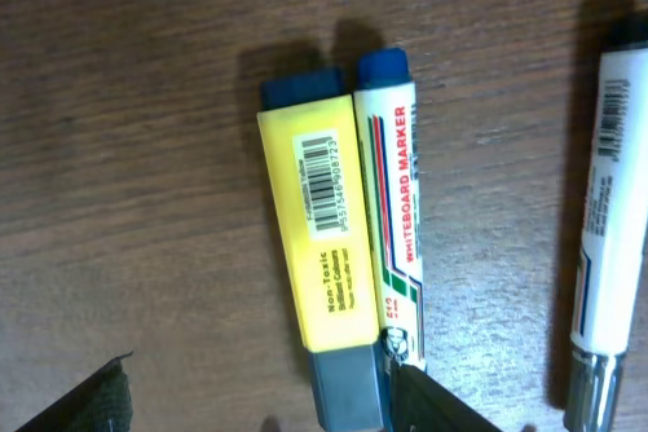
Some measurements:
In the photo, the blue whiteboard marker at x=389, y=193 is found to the right of the gripper.
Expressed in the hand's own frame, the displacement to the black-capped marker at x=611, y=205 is 4 inches to the right, 1 inch up and 2 inches forward.
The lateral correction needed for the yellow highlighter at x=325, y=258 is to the right.
